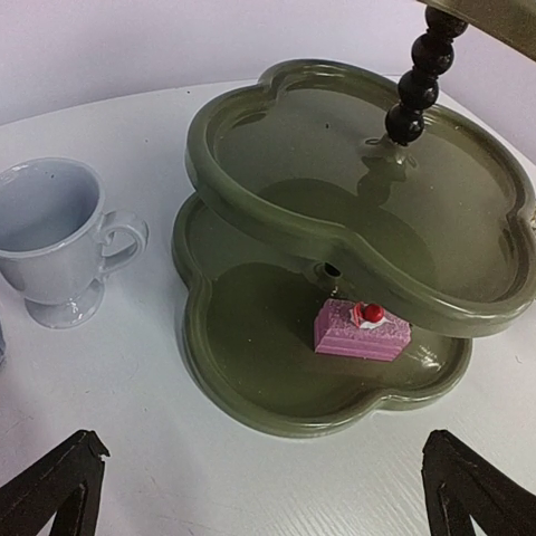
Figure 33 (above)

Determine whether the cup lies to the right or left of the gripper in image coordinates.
left
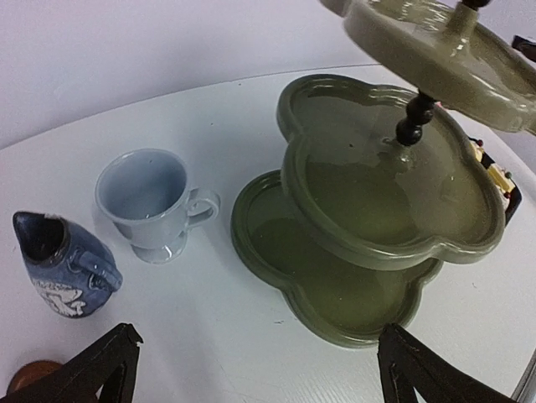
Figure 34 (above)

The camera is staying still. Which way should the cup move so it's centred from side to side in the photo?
right
